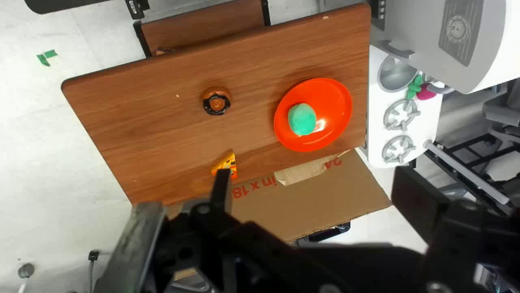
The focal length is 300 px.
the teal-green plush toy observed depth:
25 inches
